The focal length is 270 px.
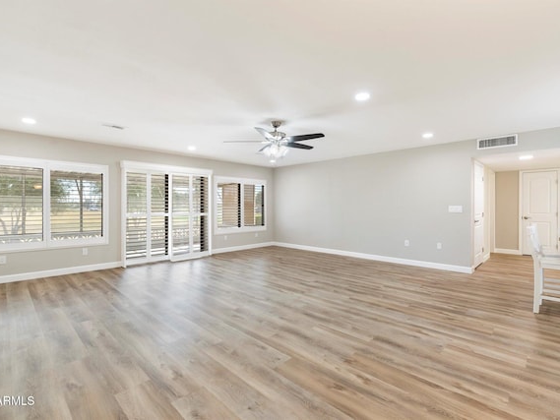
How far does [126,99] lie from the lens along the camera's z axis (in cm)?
327

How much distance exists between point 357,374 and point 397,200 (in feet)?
15.6

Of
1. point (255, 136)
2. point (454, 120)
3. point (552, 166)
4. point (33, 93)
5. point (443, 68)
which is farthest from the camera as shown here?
point (552, 166)

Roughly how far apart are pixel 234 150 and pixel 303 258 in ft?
10.1

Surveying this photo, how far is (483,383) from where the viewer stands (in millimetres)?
1994

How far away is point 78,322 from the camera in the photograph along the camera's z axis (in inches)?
120

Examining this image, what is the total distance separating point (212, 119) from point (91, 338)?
3.05 meters

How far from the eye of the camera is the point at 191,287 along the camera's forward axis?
170 inches

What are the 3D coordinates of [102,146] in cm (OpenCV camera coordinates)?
(-365, -132, 555)

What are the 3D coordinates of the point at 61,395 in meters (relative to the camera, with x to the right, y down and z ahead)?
(-1.51, 1.29, 1.86)

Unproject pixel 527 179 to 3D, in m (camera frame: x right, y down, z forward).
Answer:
(6.25, -0.77, 6.86)

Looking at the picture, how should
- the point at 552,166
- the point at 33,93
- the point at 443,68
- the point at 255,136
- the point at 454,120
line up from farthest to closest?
1. the point at 552,166
2. the point at 255,136
3. the point at 454,120
4. the point at 33,93
5. the point at 443,68

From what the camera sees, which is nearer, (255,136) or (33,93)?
(33,93)

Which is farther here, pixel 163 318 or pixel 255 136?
pixel 255 136

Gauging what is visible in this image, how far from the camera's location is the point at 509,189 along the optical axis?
7155 mm

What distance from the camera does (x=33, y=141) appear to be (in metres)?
4.81

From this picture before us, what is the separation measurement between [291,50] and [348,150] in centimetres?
430

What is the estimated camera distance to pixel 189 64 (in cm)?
245

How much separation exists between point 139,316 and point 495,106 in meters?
5.14

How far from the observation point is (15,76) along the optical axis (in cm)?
266

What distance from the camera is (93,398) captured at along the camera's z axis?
1830 mm

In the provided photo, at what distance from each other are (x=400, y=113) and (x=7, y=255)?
6.69 metres

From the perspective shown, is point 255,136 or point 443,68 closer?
point 443,68
